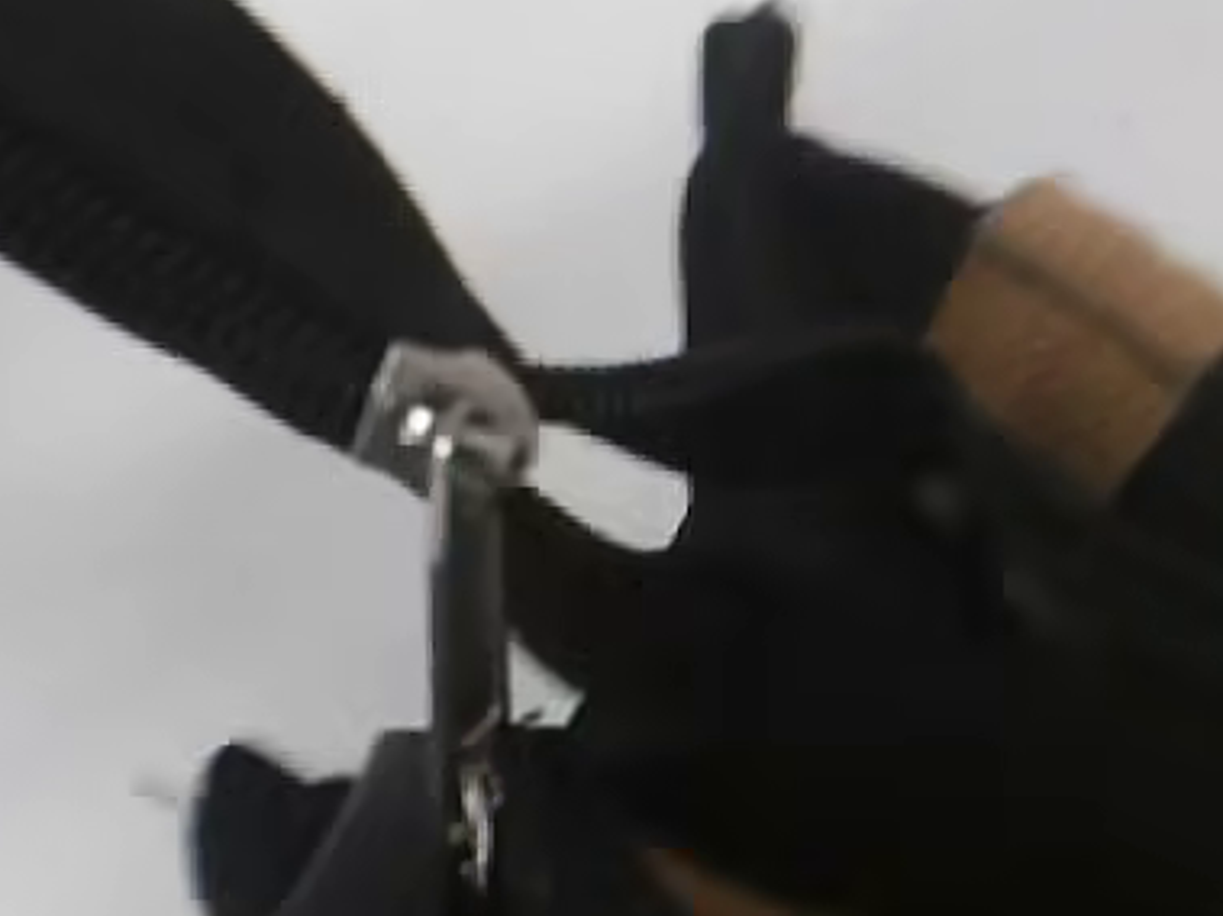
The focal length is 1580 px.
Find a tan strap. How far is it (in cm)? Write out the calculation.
Position in the image: (1079, 333)
Edge pixels: (968, 262), (1178, 407)
Apparent size = √((1178 - 968)² + (407 - 262)²) = 255 px
True size ≈ 2.6 cm
Depth = focal length · true size / apparent size = 1580 · 2.6 / 255 = 16.1 cm
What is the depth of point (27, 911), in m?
0.291
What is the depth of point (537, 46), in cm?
36.6
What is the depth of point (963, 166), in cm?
35.7
